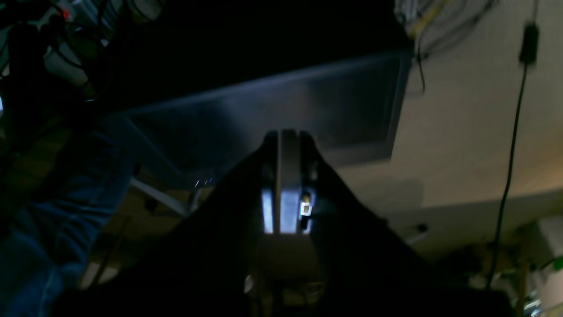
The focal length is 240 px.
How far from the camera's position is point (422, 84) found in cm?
88.2

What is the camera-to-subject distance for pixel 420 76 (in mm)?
860

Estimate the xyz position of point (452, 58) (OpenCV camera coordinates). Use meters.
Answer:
(0.564, -0.348, 0.804)

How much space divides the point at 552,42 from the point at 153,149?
1.198 m

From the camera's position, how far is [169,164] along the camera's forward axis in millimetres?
436

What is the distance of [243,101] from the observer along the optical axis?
32.8cm

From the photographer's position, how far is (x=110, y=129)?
36.8 centimetres

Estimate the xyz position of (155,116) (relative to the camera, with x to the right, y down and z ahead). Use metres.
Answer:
(-0.191, -0.066, 0.348)

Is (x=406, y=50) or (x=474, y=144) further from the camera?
(x=474, y=144)

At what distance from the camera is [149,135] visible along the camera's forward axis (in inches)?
14.91

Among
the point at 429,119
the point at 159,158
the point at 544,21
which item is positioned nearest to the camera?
the point at 159,158

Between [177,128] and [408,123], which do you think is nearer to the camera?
[177,128]

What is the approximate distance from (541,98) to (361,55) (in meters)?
1.104

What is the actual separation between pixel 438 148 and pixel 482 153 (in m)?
0.231

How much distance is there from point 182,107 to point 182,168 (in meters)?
0.149

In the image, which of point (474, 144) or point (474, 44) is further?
point (474, 144)

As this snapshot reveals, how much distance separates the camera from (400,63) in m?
0.285

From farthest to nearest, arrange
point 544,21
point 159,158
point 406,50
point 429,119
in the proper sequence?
point 429,119
point 544,21
point 159,158
point 406,50

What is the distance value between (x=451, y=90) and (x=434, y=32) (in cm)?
25.8

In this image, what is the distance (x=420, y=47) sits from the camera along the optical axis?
0.777 metres

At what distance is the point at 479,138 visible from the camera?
3.532ft

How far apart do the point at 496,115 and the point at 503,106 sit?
4.6 cm

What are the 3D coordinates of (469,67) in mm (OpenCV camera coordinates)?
(639, -326, 826)
